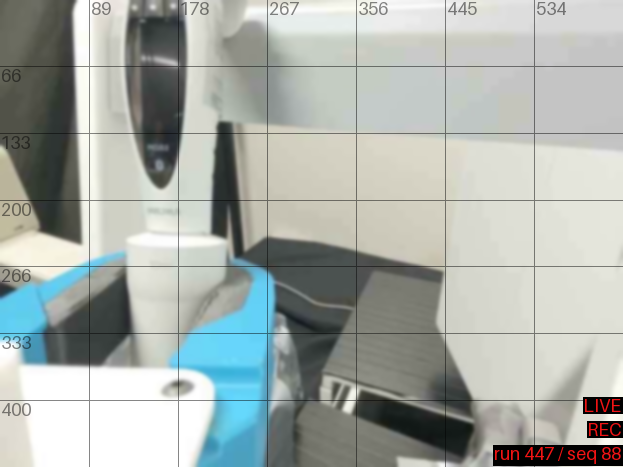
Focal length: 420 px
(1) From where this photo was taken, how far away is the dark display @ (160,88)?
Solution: About 10.7 centimeters.
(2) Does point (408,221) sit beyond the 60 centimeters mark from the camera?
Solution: Yep.
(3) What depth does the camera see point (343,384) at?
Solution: Roughly 51.4 centimeters.
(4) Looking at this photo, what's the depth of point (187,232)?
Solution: I'd say 11.6 centimeters.
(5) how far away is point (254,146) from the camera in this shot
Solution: 113.6 centimeters from the camera.
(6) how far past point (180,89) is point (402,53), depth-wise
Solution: Point (402,53) sits 6.2 centimeters further back.
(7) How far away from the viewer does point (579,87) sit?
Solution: Depth: 14.9 centimeters.
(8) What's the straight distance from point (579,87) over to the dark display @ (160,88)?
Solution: Approximately 13.8 centimeters.
